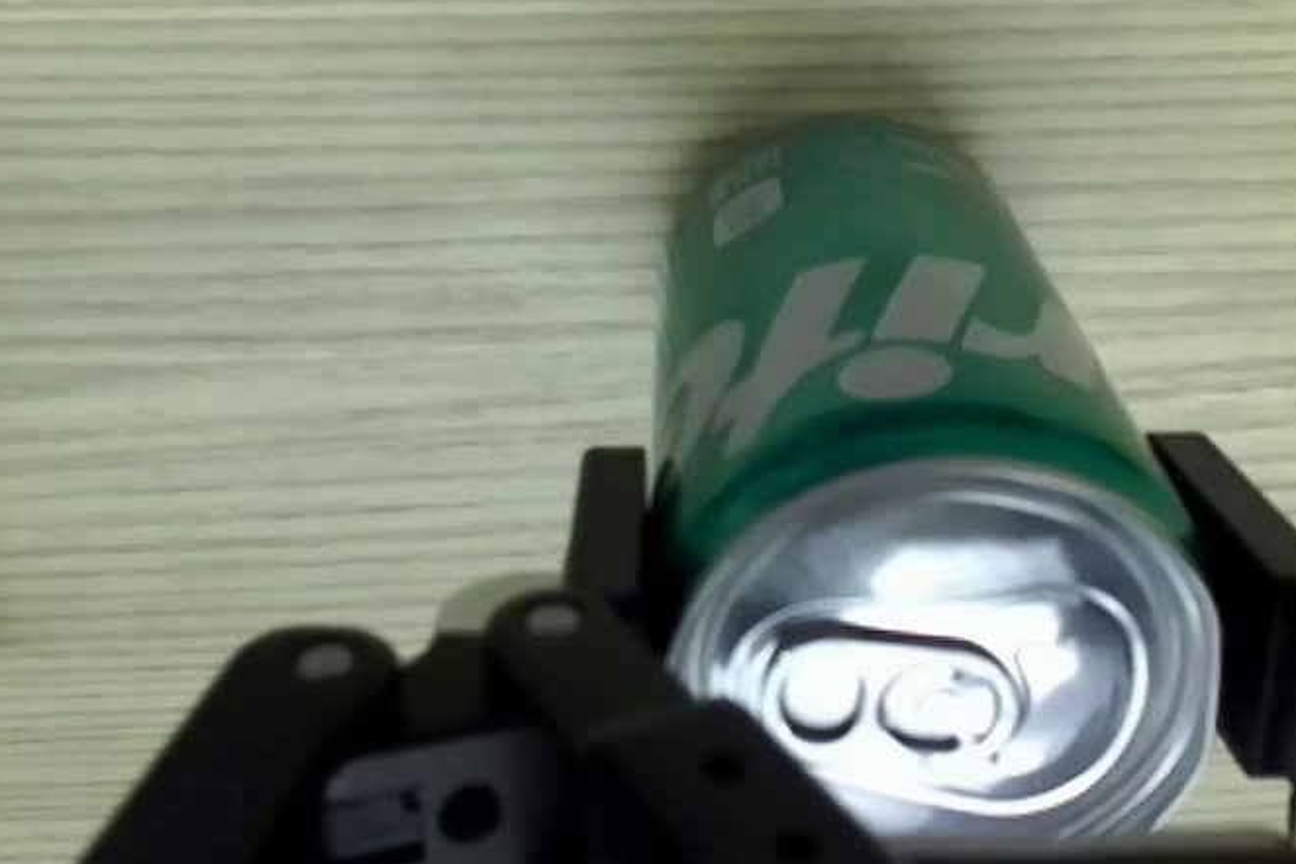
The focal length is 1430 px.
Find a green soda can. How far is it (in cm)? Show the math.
Location: (946, 614)
Opposite edges: (657, 500), (1155, 463)
Span in pixels = sqrt((1155 - 657)^2 + (500 - 463)^2) = 499 px
True span ≈ 4.9 cm
Distance = focal length * true span / span in pixels = 1430 * 4.9 / 499 = 14.0 cm
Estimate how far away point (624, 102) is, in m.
0.224
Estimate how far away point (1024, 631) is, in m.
0.134
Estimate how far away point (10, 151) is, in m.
0.230
